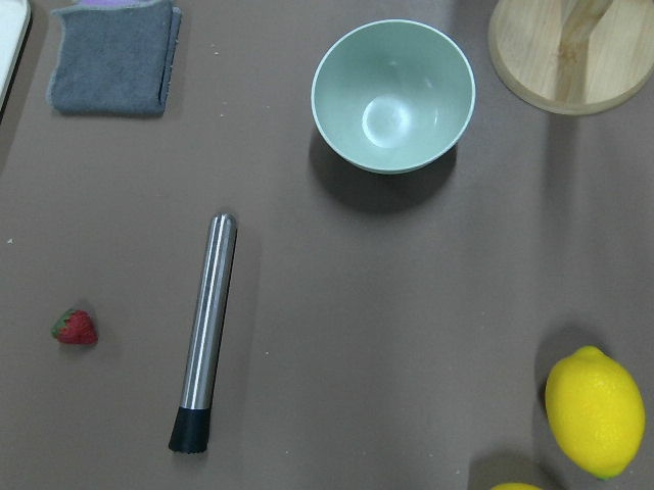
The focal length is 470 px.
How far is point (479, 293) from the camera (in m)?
0.407
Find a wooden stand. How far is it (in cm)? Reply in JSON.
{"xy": [573, 56], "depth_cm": 42.2}
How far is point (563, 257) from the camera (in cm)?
40.3
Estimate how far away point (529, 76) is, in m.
0.424
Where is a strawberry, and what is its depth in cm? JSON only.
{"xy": [74, 329], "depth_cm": 41.8}
